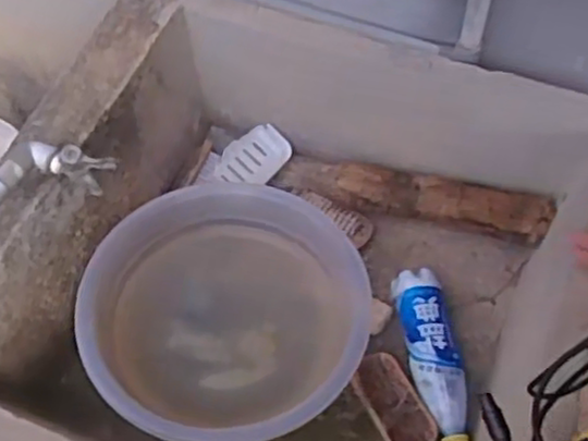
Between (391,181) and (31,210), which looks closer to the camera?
(31,210)

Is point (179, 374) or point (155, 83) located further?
point (155, 83)

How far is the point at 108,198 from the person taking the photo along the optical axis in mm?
1022

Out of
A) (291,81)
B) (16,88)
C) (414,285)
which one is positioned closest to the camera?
(414,285)

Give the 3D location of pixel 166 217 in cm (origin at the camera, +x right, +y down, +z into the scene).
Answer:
(-16.9, -0.4, 101.7)

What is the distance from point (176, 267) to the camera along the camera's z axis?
1.02 m

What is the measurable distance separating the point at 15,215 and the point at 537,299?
0.60 meters

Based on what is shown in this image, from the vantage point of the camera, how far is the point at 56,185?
0.91 meters

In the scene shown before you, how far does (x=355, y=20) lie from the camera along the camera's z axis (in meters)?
1.09

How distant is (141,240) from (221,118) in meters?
0.28

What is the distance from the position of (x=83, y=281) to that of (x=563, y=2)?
0.67 meters

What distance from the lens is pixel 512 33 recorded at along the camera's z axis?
989mm

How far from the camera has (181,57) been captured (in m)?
1.09

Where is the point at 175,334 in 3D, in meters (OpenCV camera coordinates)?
(-0.150, 0.145, 0.972)

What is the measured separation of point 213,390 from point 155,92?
0.41 m

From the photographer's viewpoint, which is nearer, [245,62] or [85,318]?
[85,318]

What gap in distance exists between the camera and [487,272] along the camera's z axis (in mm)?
1065

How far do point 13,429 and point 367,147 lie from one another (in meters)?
0.62

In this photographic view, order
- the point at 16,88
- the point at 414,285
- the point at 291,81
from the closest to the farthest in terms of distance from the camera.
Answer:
the point at 414,285 < the point at 291,81 < the point at 16,88

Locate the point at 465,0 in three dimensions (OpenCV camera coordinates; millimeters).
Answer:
(209, -269, 976)

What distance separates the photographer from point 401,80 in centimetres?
105.1

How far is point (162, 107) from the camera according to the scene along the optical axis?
1.10m

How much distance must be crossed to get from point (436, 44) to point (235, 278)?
411 mm
